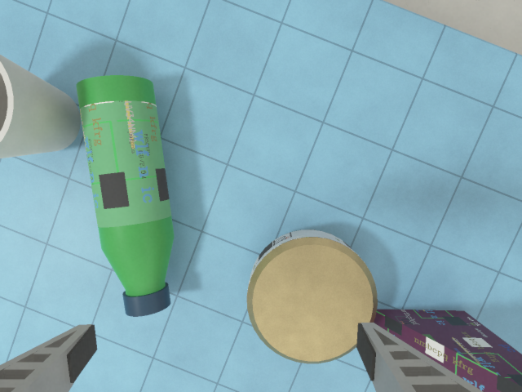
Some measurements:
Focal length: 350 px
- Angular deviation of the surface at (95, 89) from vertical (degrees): 83
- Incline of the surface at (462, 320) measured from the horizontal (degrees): 90
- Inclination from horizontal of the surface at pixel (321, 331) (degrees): 0
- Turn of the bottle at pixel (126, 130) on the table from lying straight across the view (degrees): 83
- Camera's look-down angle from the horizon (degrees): 85
